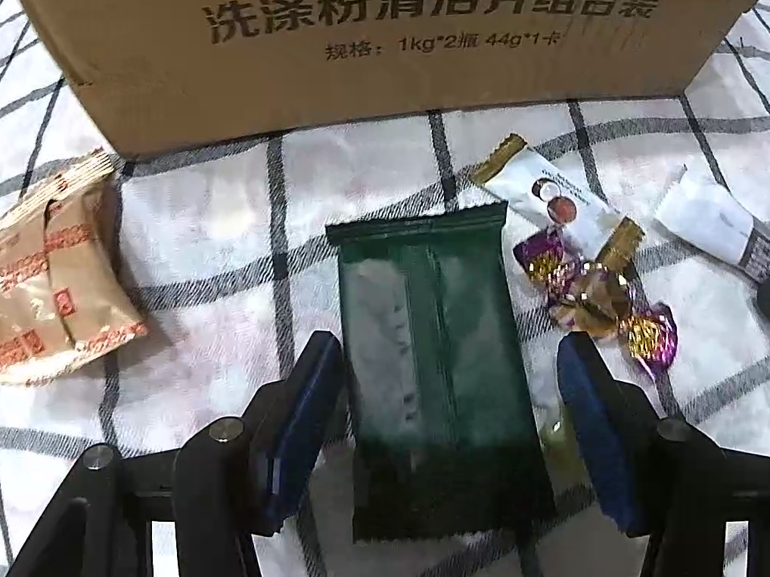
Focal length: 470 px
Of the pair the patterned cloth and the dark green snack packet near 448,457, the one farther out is the patterned cloth.
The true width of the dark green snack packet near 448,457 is 4.6 cm.
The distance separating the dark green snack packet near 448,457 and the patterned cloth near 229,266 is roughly 8.5 cm.
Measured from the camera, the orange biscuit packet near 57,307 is 9.0 cm away.
